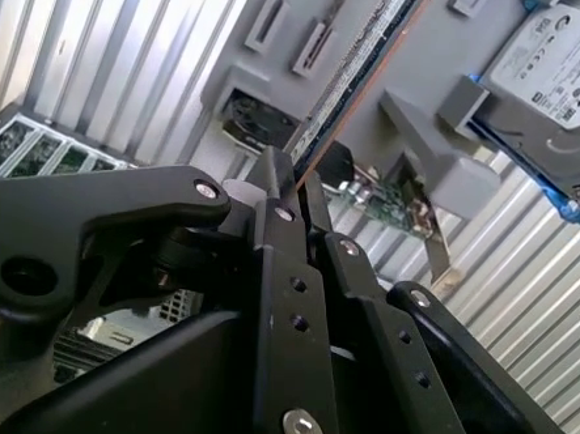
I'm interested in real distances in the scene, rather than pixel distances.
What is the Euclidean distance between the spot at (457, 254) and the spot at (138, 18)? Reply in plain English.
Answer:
32.6 centimeters or so.
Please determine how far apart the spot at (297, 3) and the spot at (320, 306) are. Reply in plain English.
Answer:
I'd say 29.7 centimeters.
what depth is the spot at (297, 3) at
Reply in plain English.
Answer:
About 34.1 centimeters from the camera.
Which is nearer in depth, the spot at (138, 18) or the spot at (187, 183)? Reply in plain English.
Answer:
The spot at (187, 183) is closer to the camera.
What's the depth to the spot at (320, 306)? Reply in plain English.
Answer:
Maybe 9.0 centimeters.
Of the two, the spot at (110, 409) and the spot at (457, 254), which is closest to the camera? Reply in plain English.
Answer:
That would be the spot at (110, 409).
